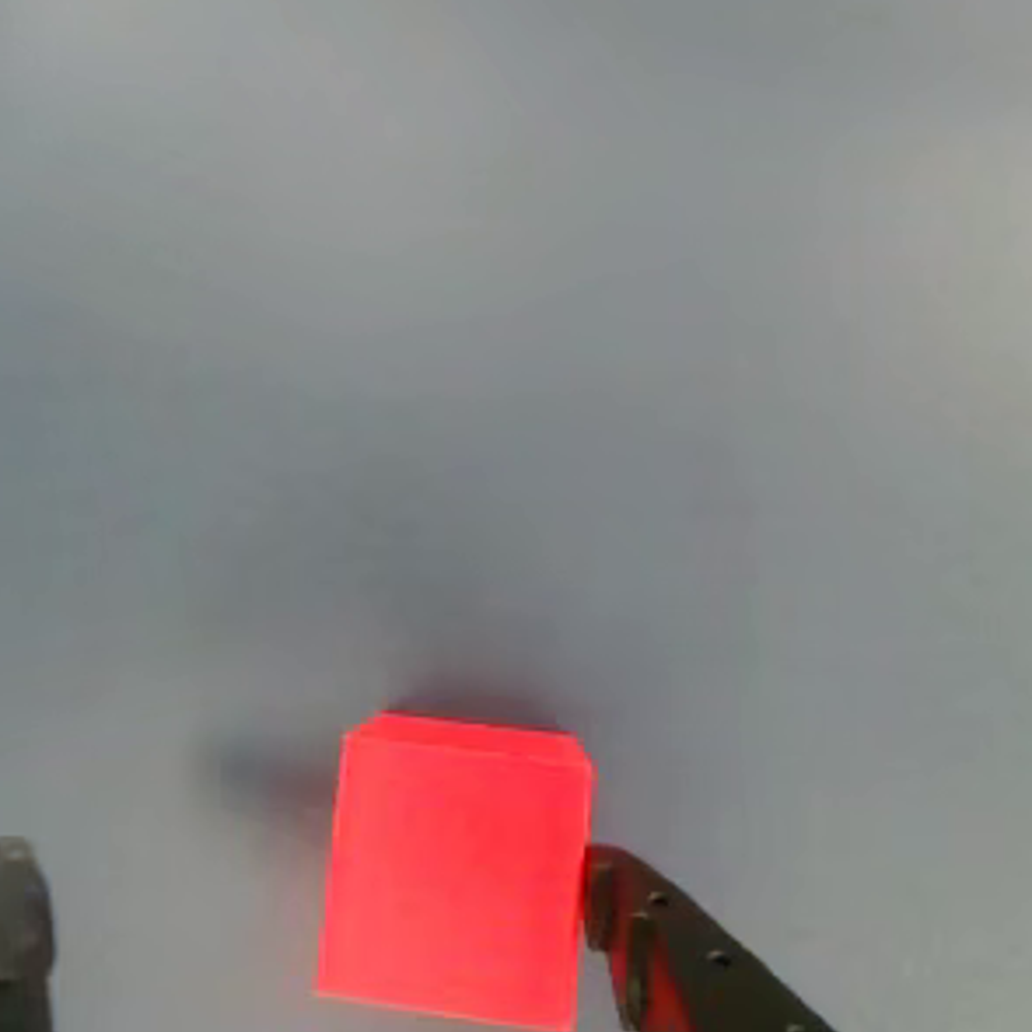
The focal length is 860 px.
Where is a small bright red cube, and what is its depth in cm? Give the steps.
Location: (418, 949)
Endpoints: (334, 856), (577, 884)
Size in pixels = sqrt((577 - 334)^2 + (884 - 856)^2) = 245 px
Real size: about 3.3 cm
Distance from the camera = focal length * real size / size in pixels = 860 * 3.3 / 245 = 11.6 cm
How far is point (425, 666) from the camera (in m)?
0.153
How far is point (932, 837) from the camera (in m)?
0.151
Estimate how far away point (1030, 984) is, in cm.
14.9
